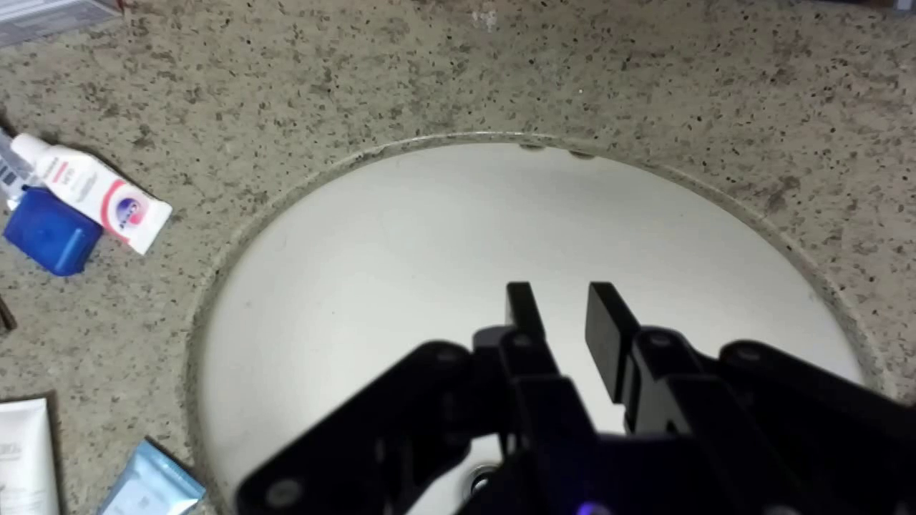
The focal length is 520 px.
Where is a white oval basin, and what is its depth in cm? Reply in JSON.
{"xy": [373, 274], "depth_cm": 32.7}
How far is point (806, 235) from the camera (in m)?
0.289
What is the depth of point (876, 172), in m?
0.283
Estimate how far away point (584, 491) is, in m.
0.073
